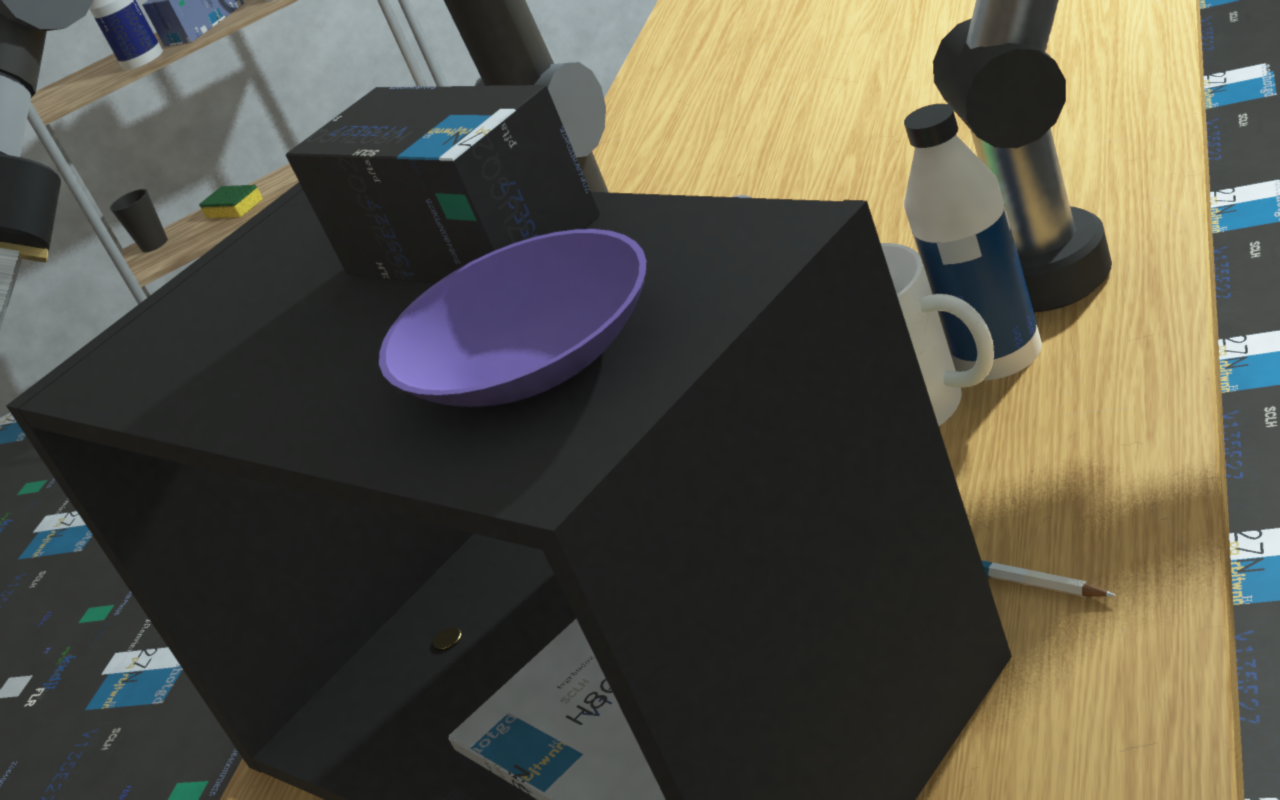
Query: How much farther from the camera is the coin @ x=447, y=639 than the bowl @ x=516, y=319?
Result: 28.1 cm
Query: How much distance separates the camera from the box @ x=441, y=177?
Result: 74.9 cm
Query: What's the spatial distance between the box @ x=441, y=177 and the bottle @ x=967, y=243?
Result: 38.9 cm
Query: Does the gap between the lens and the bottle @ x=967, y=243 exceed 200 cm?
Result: no
